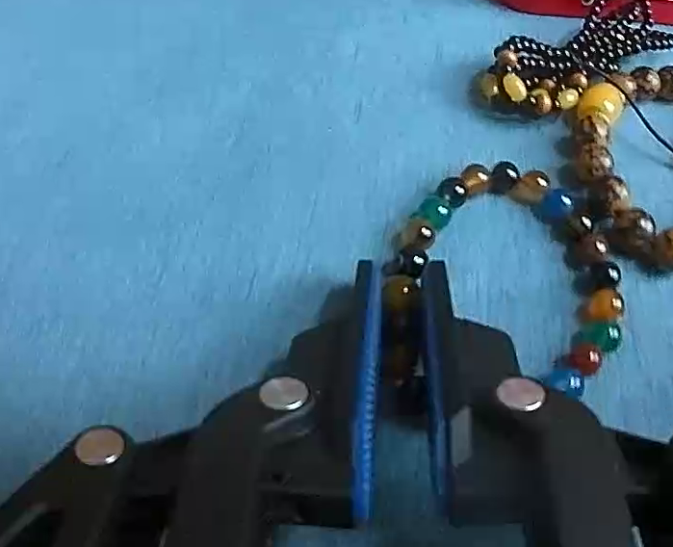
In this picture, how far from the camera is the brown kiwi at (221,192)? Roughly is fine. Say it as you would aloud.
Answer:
can't see any brown kiwi
Find the depth of the blue table at (109,135). Roughly is fine. Say it as you would aloud.
Answer:
sixteen centimetres
